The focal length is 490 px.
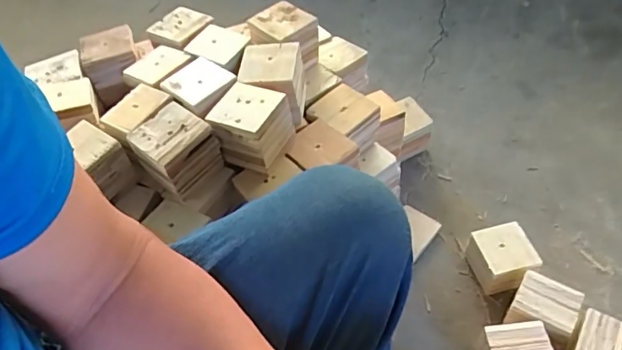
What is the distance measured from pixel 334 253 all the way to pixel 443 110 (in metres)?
0.942

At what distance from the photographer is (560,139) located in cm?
119.8

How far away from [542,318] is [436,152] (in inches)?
19.40

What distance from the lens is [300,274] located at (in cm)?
41.5

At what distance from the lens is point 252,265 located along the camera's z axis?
418 millimetres

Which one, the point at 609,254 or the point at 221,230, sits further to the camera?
the point at 609,254

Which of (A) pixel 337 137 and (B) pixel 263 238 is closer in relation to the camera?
(B) pixel 263 238

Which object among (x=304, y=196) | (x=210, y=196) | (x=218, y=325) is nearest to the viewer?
(x=218, y=325)

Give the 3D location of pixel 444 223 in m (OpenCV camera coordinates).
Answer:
(0.280, 0.102, 1.026)

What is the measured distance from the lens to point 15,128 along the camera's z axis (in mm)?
254

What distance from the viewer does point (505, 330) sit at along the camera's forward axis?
30.10 inches

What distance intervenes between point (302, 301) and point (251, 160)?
0.363m

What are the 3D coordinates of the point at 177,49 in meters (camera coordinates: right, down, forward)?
(-0.232, -0.217, 0.849)

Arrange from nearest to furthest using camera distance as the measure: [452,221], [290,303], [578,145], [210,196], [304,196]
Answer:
1. [290,303]
2. [304,196]
3. [210,196]
4. [452,221]
5. [578,145]

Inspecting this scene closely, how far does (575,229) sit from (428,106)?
1.517ft

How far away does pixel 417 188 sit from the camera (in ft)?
3.550

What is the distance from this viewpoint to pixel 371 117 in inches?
33.75

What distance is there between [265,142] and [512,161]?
0.697 meters

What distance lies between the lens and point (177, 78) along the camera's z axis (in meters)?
0.778

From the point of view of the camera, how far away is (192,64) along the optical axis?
79.4 centimetres

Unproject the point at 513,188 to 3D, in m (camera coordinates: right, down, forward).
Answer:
(0.447, 0.029, 1.083)

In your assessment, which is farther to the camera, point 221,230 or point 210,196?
point 210,196

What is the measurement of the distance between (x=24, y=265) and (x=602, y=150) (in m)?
1.233
